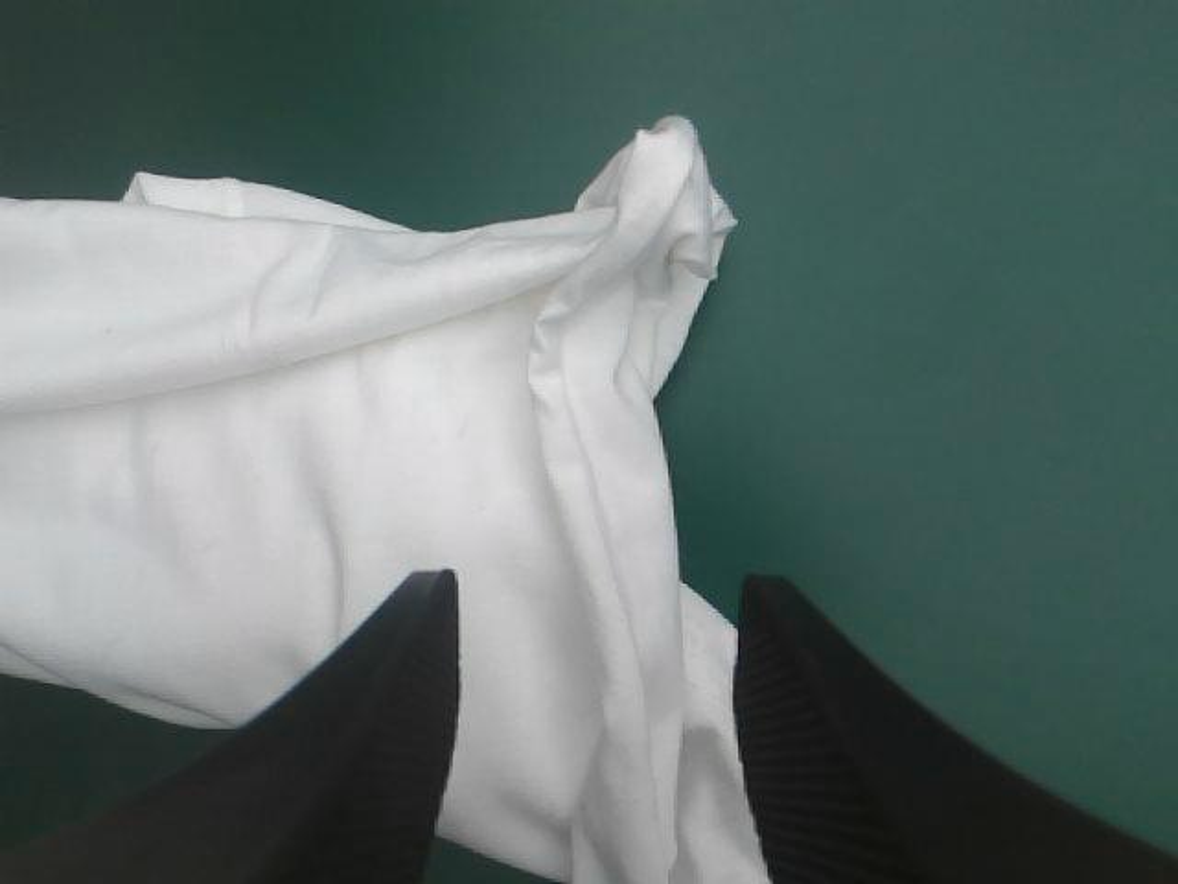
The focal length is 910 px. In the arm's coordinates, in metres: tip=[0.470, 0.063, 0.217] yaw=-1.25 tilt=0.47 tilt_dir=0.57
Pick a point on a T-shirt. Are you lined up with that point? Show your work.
T-shirt: at (278, 424)
Spot straight below the gripper: (640, 572)
Gap right in the image ≈ -0.095 m
Gap up in the image ≈ 0.035 m
Image right, in the arm's axes = (cos(yaw), sin(yaw)) = (cos(-1.25), sin(-1.25)) = (0.315, -0.949)
Image up, in the arm's axes = (-sin(yaw), cos(yaw)) = (0.949, 0.315)
Move = gap right × image right + gap up × image up = -0.095 × (0.315, -0.949) + 0.035 × (0.949, 0.315) = (0.003, 0.101) m
Target = tip + move = (0.470, 0.063) + (0.003, 0.101) = (0.473, 0.164) m
Distance to move = √(0.003² + 0.101²) = 0.101 m
Lined up (within 0.02 m)? 0.101 ≥ 0.02, so no
